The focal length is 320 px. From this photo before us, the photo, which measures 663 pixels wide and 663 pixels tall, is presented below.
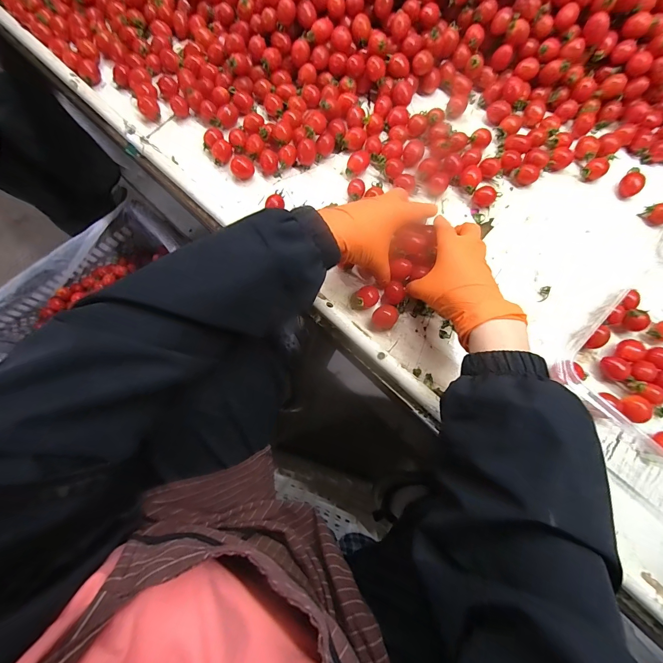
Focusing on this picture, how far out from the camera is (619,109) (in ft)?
1.388

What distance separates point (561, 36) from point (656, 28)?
0.101 meters

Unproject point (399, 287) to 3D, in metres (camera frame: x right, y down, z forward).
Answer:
(0.080, -0.052, 0.378)

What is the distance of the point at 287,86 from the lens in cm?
44.6

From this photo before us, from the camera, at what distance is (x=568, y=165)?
0.424m

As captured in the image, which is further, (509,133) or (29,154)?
(29,154)

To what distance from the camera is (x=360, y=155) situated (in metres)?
0.422

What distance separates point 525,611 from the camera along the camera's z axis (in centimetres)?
18.2

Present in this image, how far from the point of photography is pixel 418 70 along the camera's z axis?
0.437 metres

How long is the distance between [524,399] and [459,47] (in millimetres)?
481

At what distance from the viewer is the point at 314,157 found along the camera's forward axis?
0.430m

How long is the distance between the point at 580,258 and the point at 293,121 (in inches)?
15.92

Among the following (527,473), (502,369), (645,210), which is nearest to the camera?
(527,473)

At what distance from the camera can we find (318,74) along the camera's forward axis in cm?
44.1

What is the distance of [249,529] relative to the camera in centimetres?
38.6

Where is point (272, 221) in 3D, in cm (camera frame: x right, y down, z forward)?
(-4.9, -9.3, 27.2)

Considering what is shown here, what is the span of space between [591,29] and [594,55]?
0.103 ft

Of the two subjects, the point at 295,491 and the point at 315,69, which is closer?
the point at 315,69

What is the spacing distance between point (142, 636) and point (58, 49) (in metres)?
0.683

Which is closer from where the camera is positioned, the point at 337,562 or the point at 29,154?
the point at 337,562

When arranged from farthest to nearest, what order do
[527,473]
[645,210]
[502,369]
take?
[645,210] > [502,369] > [527,473]

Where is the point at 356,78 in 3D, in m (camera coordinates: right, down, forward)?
(0.034, -0.342, 0.440)

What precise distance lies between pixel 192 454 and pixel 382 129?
467 mm
